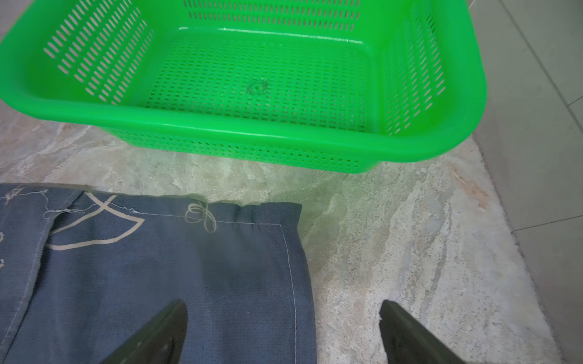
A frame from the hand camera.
in the cam frame, jaws up or down toward the empty green basket at (252, 129)
up
Sideways move to line up with the empty green basket at (252, 129), please.
left by 2 centimeters
Going 20 centimeters along the direction the fingers point: short of the empty green basket at (252, 129) still?
nope
